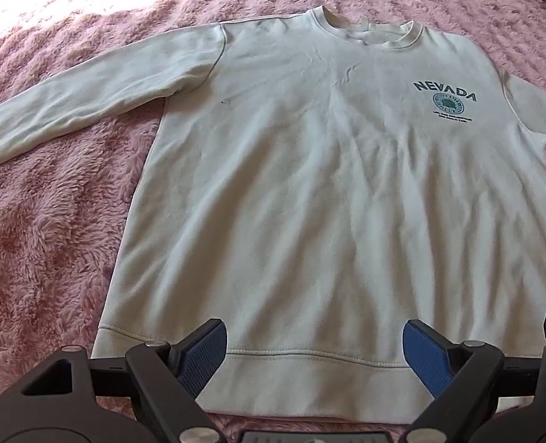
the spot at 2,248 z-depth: 313 millimetres
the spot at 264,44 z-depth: 533 millimetres
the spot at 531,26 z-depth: 753 millimetres
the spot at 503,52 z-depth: 601 millimetres
